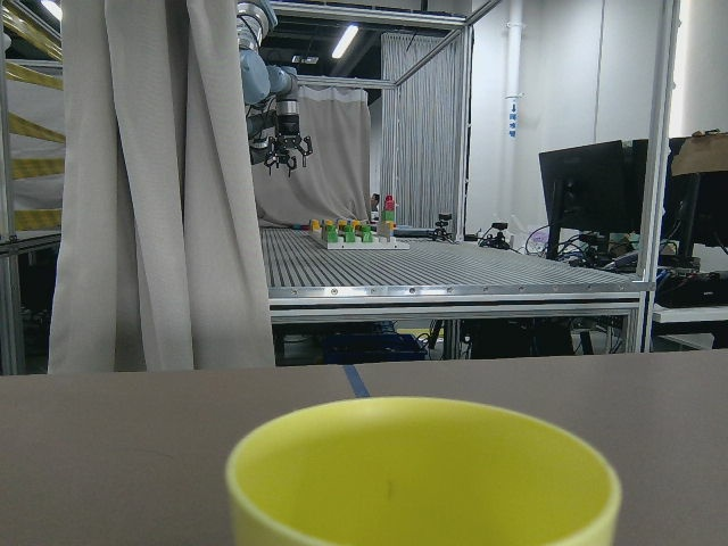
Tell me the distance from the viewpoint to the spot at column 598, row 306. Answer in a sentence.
The camera's distance to the spot at column 598, row 306 comes out to 45.7 inches.
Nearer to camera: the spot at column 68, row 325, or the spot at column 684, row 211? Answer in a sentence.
From the camera's viewpoint, the closer of the spot at column 68, row 325 and the spot at column 684, row 211 is the spot at column 68, row 325.
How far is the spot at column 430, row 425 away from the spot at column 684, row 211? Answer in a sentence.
Taking depth into account, the spot at column 430, row 425 and the spot at column 684, row 211 are 66.2 inches apart.
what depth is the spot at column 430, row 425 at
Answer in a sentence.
The z-distance from the camera to the spot at column 430, row 425 is 5.4 inches.
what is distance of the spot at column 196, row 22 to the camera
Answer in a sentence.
Looking through the camera, the spot at column 196, row 22 is about 35.0 inches away.
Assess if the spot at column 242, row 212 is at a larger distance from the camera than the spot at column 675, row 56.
nope
